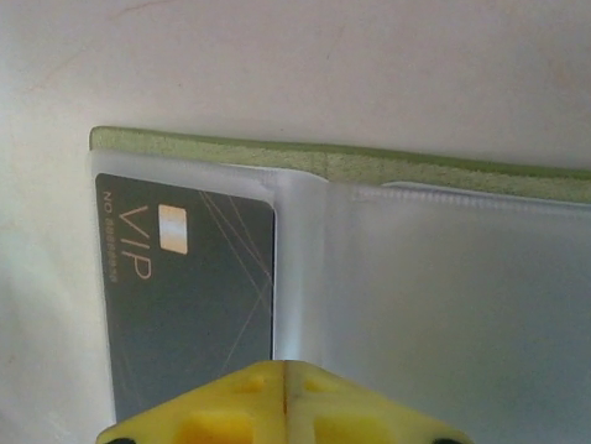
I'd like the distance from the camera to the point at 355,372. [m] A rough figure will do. 0.11 meters
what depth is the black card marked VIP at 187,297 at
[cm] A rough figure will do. 13 centimeters
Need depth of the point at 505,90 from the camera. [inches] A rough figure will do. 3 inches
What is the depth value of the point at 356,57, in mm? 95 millimeters
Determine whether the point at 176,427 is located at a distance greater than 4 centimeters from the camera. Yes
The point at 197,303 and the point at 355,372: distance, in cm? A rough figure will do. 4 centimeters
